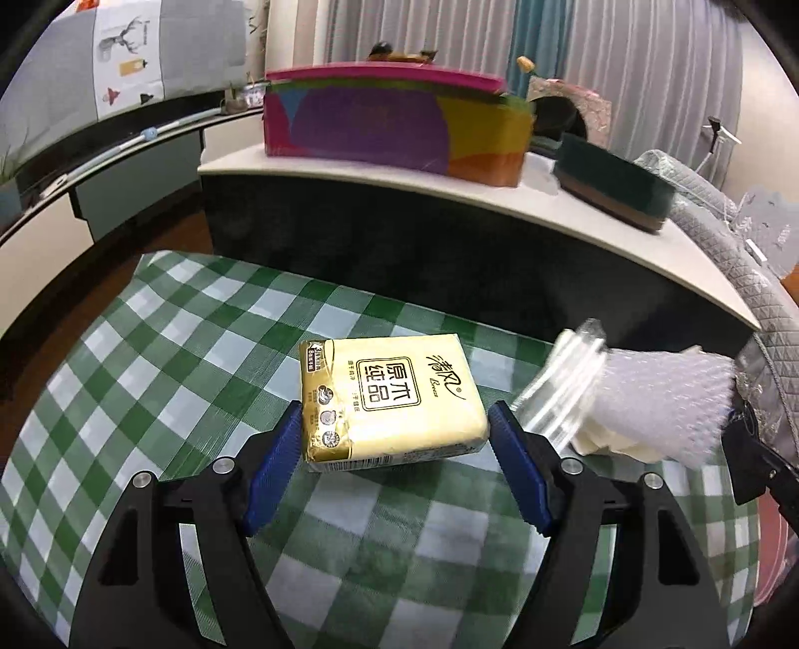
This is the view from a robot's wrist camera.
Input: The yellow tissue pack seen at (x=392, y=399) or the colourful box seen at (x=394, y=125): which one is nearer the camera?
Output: the yellow tissue pack
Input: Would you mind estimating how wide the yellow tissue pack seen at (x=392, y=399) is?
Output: 69 millimetres
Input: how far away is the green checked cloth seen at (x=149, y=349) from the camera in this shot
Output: 186 millimetres
